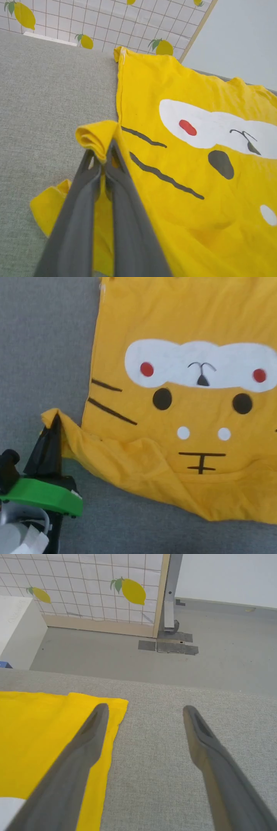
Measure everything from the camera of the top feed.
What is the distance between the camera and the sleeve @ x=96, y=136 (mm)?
approximately 85 millimetres
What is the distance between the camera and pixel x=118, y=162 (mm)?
approximately 88 millimetres
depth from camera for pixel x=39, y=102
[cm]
approximately 17.8 centimetres
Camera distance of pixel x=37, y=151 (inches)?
approximately 5.7 inches
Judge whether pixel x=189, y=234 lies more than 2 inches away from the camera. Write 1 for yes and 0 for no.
1
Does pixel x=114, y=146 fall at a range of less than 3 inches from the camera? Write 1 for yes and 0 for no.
0
